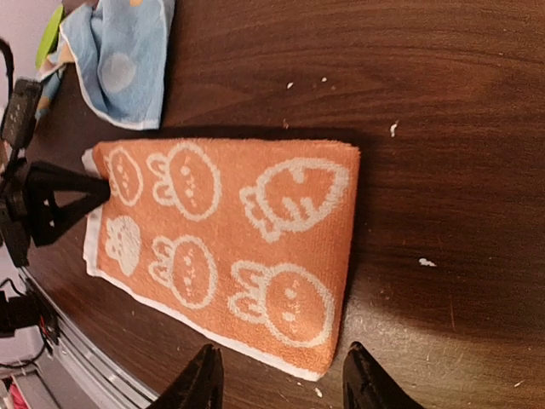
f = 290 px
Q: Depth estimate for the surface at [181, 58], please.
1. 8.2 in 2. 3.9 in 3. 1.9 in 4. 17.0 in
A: 1.
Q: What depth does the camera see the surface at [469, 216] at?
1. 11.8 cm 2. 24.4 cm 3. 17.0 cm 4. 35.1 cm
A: 1.
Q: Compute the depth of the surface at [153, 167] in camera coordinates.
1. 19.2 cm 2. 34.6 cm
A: 1.
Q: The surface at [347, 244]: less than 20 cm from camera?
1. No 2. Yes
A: 2.
